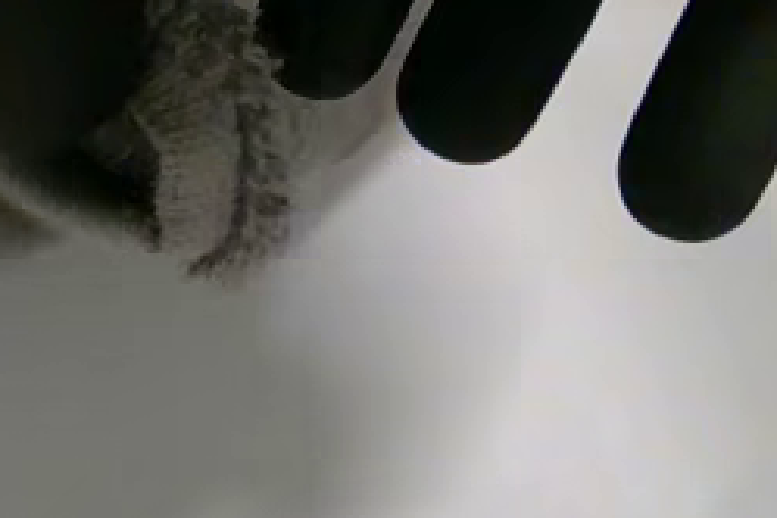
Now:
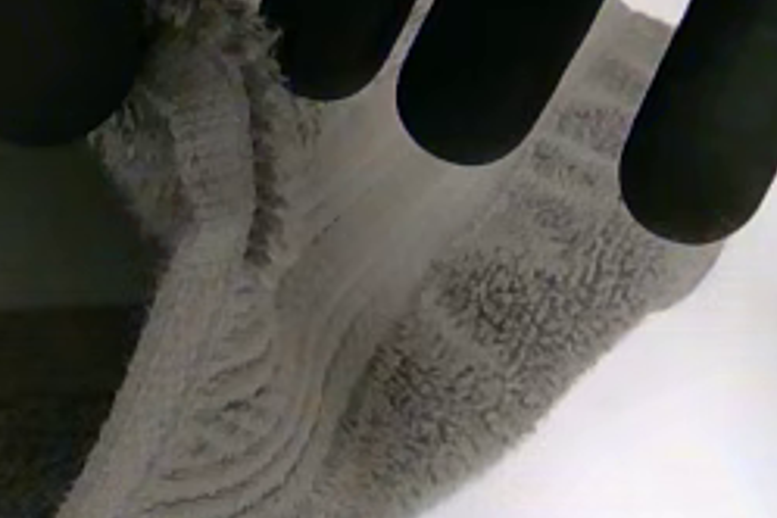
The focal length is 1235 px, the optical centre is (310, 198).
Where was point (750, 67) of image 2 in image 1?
on the gripper
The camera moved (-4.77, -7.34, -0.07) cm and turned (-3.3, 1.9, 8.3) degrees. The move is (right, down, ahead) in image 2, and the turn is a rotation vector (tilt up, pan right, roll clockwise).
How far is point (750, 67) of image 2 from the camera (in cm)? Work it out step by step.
In image 1: it moves with the camera, so can't triangulate
Depth: about 11.9 cm
